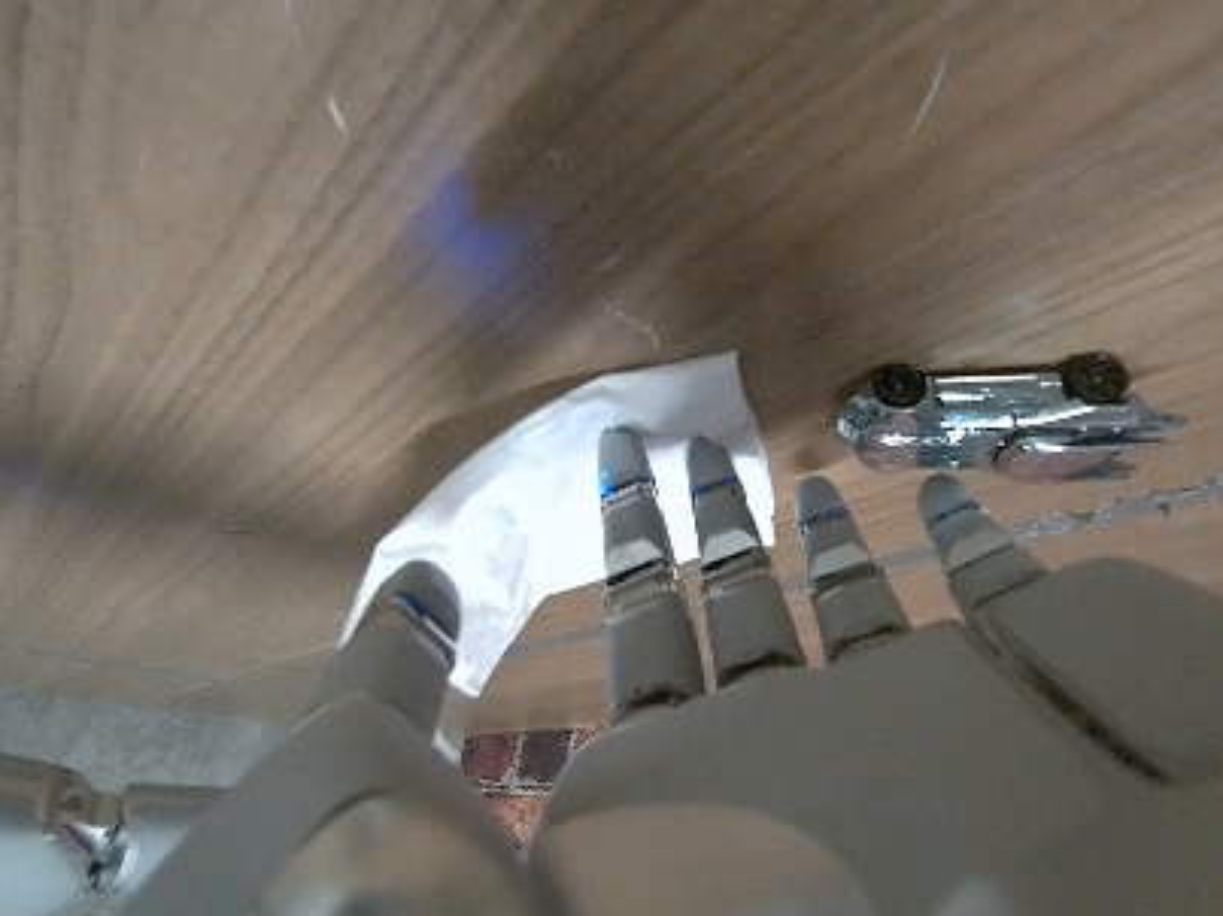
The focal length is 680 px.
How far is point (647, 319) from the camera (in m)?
0.15
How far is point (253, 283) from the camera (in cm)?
14.7
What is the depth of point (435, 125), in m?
0.11
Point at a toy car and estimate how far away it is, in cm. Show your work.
Location: (1002, 410)
Endpoints: (1007, 369), (1012, 475)
Apparent size = sqrt((1012 - 1007)^2 + (475 - 369)^2) = 106 px
Real size: about 2.5 cm
Distance from the camera = focal length * real size / apparent size = 680 * 2.5 / 106 = 16.0 cm
